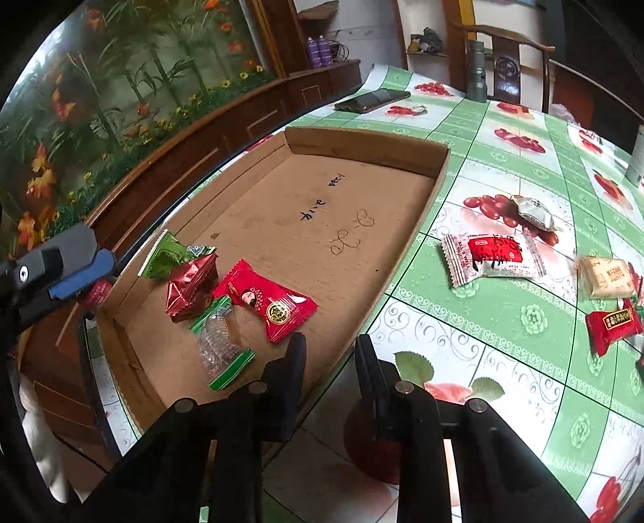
distant one of the cardboard tray at [364, 153], the table at [503, 322] - The cardboard tray.
line length the cardboard tray at [364, 153] to the table at [503, 322] - 20 centimetres.
the point at [129, 183] z distance from camera - 63 centimetres.
the point at [220, 411] range from camera - 7 centimetres.
nearer to lens (the point at [409, 156] / the point at [326, 259]) - The point at [326, 259].
